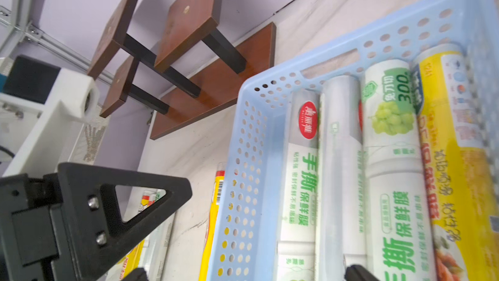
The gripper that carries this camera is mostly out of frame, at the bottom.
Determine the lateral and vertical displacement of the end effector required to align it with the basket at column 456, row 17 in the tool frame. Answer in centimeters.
18.5 centimetres right; 11.2 centimetres up
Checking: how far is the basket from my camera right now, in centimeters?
18.1 centimetres
